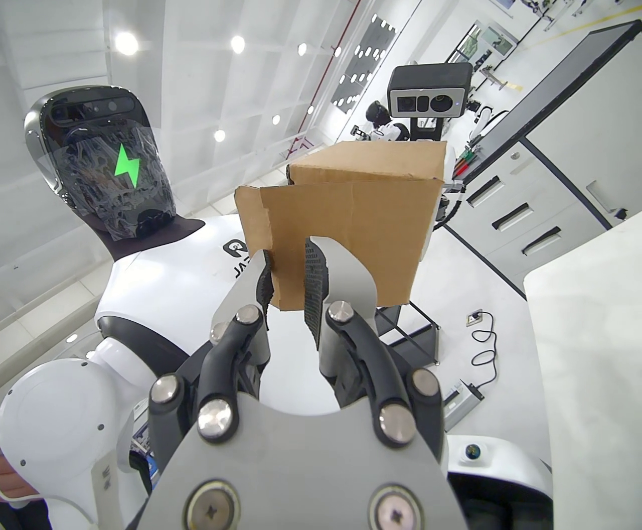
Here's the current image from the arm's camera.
**distance from camera to the carton at (351, 220)?**
121mm

**Estimate depth: the surface at (81, 342).**
3954mm

**How far away from the viewer does the surface at (417, 137) sit?**
267mm

**Estimate the distance from the camera to the surface at (464, 366).**
1474mm

**Is the surface at (471, 395) more remote from the camera than the surface at (133, 262)?**
yes

